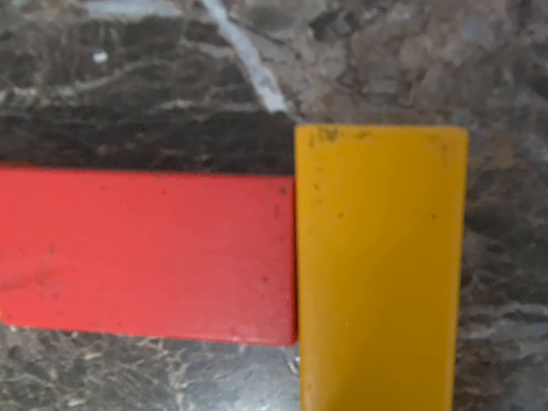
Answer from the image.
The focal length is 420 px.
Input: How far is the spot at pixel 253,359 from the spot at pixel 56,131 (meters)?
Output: 0.063 meters
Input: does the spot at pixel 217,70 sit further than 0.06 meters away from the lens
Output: yes
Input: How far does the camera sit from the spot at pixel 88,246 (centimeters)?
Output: 9.0 centimeters
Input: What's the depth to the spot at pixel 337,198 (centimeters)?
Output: 7.3 centimeters
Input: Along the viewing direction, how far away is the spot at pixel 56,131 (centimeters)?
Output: 10.7 centimeters
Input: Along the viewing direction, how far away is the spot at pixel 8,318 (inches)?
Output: 3.8 inches
